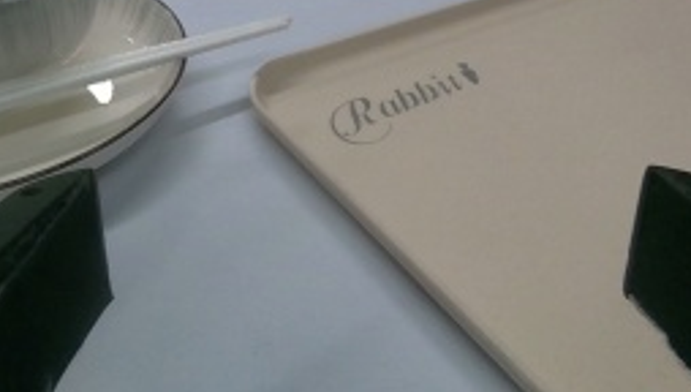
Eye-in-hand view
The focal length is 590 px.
From the camera, how far is the point at (365, 287)?
Answer: 22.0 centimeters
From the camera, how far is the point at (341, 36)?
Answer: 34.5 centimeters
From the camera, how far is the point at (131, 132)?
Answer: 21.9 centimeters
From the camera, how far is the point at (1, 63)?
Answer: 21.2 centimeters
